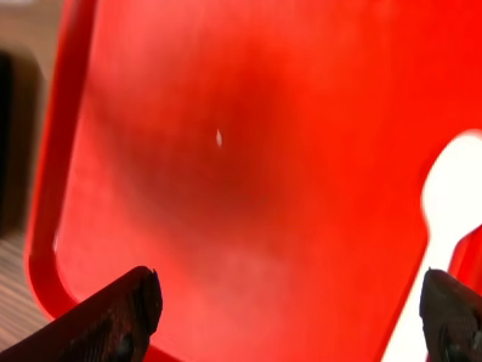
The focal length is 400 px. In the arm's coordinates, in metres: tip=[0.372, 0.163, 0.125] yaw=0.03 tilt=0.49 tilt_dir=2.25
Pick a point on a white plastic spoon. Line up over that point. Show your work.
White plastic spoon: pixel (463, 186)
Spot straight below the gripper: (360, 194)
Offset right in the image ≈ 0.052 m
Offset up in the image ≈ 0.008 m
Image right, in the arm's axes = (cos(yaw), sin(yaw)) = (cos(0.03), sin(0.03)) = (1.000, 0.030)
Image up, in the arm's axes = (-sin(yaw), cos(yaw)) = (-0.030, 1.000)
Move = offset right × image right + offset up × image up = 0.052 × (1.000, 0.030) + 0.008 × (-0.030, 1.000) = (0.052, 0.010) m
Goal = tip + move = (0.372, 0.163) + (0.052, 0.010) = (0.424, 0.173) m
Distance to move = √(0.052² + 0.010²) = 0.053 m
Lined up before the move (within 0.02 m)? 0.053 ≥ 0.02, so no
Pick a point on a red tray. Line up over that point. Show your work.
Red tray: pixel (330, 44)
Spot straight below the gripper: (360, 194)
Offset right in the image ≈ -0.017 m
Offset up in the image ≈ 0.085 m
Image right, in the arm's axes = (cos(yaw), sin(yaw)) = (cos(0.03), sin(0.03)) = (1.000, 0.030)
Image up, in the arm's axes = (-sin(yaw), cos(yaw)) = (-0.030, 1.000)
Move = offset right × image right + offset up × image up = -0.017 × (1.000, 0.030) + 0.085 × (-0.030, 1.000) = (-0.020, 0.084) m
Goal = tip + move = (0.372, 0.163) + (-0.020, 0.084) = (0.352, 0.247) m
Distance to move = √((-0.020)² + 0.084²) = 0.086 m
Lined up before the move (within 0.02 m)? 0.086 ≥ 0.02, so no
